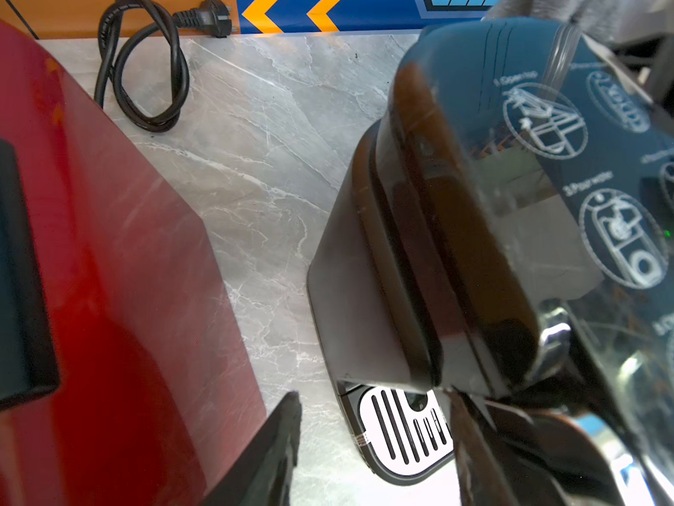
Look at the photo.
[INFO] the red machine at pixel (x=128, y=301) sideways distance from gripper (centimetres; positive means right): -9.7
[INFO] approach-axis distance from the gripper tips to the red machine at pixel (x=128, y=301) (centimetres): 2.9
